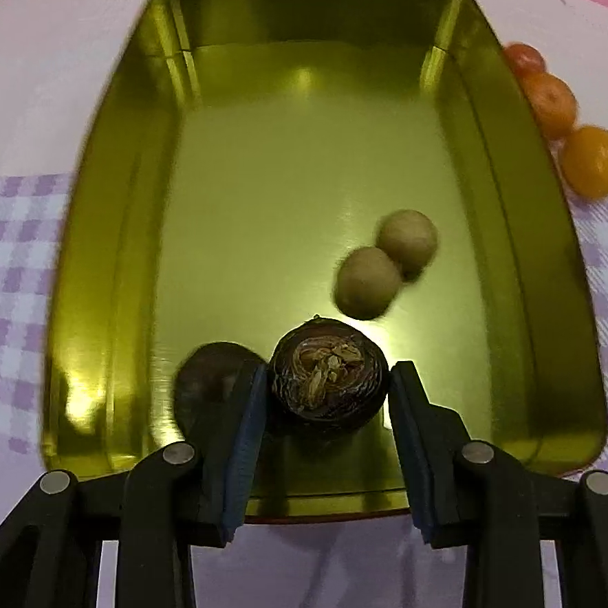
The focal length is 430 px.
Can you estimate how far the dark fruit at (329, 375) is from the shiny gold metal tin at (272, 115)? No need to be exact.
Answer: 140 millimeters.
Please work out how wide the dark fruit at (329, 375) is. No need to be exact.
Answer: 34 millimeters.
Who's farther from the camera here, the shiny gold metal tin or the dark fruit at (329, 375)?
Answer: The shiny gold metal tin.
